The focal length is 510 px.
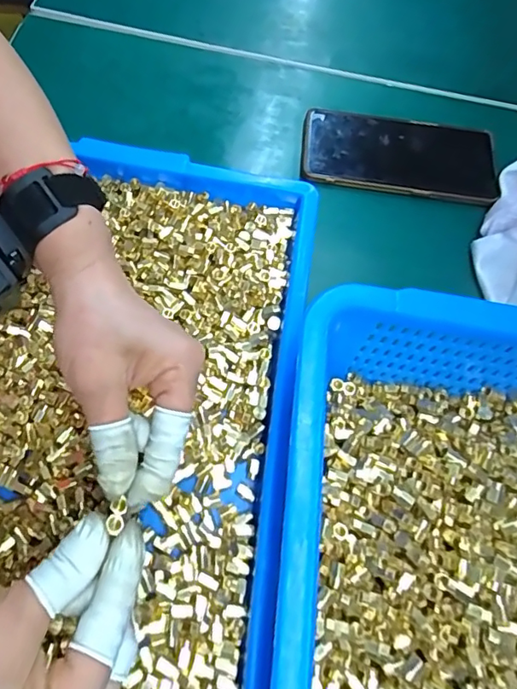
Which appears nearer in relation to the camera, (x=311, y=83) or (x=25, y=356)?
(x=25, y=356)

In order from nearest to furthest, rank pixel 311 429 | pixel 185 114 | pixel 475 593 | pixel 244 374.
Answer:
pixel 311 429 → pixel 475 593 → pixel 244 374 → pixel 185 114

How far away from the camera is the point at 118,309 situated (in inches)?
10.05

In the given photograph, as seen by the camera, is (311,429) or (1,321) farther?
(1,321)

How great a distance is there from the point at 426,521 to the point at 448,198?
254 mm

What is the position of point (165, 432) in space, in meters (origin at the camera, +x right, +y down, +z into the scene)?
(-0.047, 0.039, 0.257)

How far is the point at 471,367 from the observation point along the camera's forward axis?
356mm

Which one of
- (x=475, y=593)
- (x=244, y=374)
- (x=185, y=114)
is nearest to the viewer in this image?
(x=475, y=593)

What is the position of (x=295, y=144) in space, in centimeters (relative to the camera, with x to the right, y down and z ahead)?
(3.3, -18.1, 43.8)

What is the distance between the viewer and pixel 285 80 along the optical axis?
45.9 centimetres

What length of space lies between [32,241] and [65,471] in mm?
150

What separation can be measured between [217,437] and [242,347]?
6.1 centimetres

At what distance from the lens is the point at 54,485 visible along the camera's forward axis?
0.328 meters

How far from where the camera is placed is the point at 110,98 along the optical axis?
44.3cm

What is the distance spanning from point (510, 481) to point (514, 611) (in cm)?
6.5

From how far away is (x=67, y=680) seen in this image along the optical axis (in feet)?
0.730

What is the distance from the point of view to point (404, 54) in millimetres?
501

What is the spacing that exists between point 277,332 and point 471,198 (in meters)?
0.212

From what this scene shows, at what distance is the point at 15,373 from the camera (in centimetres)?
33.8

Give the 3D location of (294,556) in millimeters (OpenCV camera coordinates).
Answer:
(13, 91, 267)

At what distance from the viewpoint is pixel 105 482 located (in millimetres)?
255

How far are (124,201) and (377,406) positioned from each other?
232 millimetres

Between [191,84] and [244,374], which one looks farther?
[191,84]
